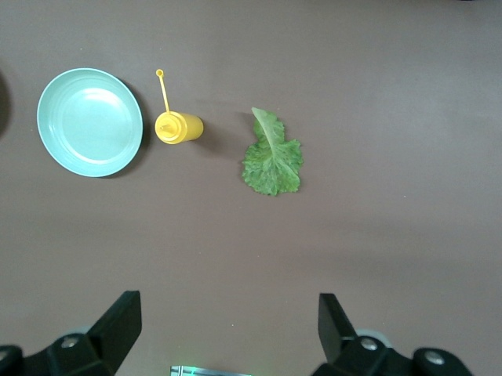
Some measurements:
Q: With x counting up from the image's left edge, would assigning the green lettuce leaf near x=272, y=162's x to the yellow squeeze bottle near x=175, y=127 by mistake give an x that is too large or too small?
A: Too large
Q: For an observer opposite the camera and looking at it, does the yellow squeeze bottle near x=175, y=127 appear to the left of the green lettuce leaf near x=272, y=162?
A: No
